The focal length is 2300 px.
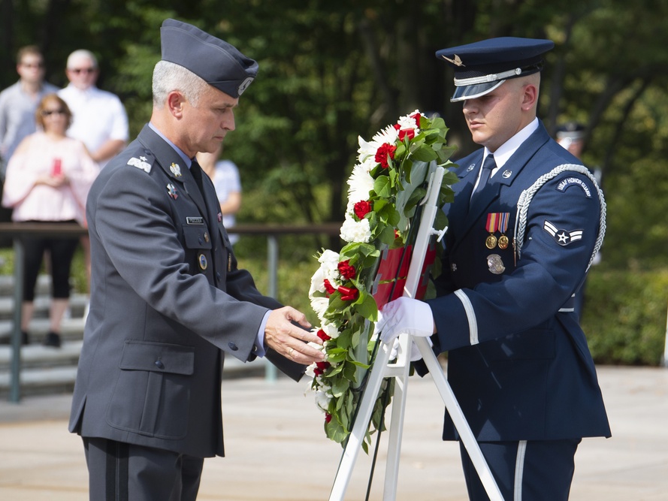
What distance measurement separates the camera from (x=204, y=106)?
22.6 feet

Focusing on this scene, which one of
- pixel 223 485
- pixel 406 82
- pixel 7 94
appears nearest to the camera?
pixel 223 485

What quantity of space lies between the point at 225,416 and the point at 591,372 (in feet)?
33.1

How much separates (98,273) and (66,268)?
12.4m

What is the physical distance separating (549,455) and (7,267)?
20.7 metres

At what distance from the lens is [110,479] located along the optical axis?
6.69 m

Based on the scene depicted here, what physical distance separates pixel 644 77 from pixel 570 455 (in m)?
36.8

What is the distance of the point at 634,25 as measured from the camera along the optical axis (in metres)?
43.8

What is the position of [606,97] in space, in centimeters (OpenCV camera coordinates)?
(515, -290, 4344)

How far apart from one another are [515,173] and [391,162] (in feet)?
2.77

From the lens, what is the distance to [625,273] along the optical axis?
27.4m

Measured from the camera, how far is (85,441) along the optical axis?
22.5ft

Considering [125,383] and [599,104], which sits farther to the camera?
[599,104]

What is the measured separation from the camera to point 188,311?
21.4 feet

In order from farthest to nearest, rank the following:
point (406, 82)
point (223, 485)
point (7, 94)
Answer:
point (406, 82), point (7, 94), point (223, 485)

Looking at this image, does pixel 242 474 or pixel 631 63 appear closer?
pixel 242 474

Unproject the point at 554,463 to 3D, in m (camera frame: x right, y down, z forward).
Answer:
(0.68, 0.66, 7.06)

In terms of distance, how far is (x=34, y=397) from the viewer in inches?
734

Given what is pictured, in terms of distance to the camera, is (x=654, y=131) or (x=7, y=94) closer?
(x=7, y=94)

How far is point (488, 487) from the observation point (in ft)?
21.7

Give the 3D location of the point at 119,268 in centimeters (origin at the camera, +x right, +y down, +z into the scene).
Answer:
(-62, 5, 662)

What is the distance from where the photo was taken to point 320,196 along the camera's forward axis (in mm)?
56909

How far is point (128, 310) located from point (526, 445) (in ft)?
4.24
